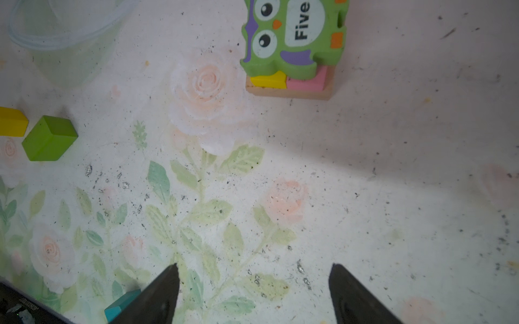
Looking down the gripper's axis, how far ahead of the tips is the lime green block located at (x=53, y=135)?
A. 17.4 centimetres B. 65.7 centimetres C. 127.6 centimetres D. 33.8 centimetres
A. 17.4 centimetres
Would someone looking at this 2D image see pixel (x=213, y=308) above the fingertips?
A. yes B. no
B. no
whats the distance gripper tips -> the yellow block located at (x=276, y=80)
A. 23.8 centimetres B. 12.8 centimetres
B. 12.8 centimetres
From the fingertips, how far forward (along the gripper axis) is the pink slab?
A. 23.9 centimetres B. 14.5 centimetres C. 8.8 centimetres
C. 8.8 centimetres
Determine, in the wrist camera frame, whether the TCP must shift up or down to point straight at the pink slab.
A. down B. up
B. up
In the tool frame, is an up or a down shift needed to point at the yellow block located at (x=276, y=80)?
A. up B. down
A. up
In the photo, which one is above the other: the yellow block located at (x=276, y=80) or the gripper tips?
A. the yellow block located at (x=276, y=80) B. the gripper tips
A. the yellow block located at (x=276, y=80)
